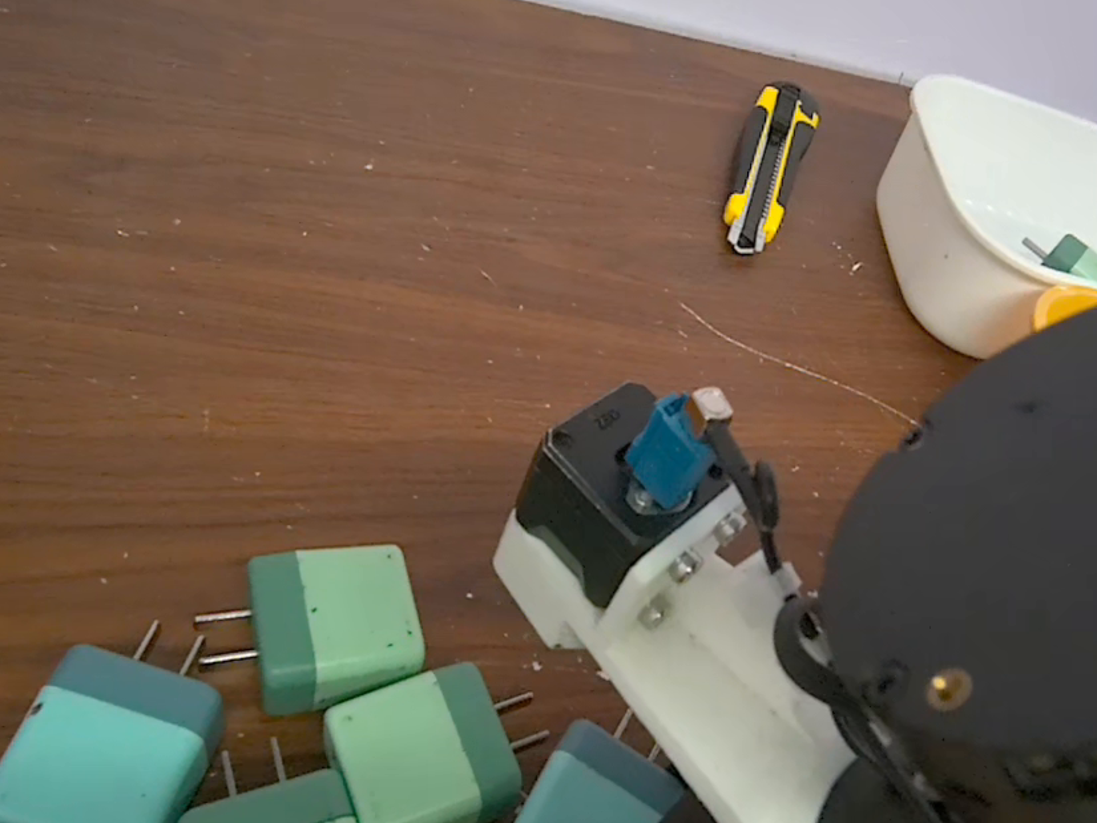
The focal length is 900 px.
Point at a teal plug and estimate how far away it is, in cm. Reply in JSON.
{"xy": [337, 620], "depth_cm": 26.0}
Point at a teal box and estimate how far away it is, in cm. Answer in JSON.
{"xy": [603, 797], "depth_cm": 25.6}
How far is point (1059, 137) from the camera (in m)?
0.561
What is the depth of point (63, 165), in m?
0.353
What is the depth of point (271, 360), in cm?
33.2
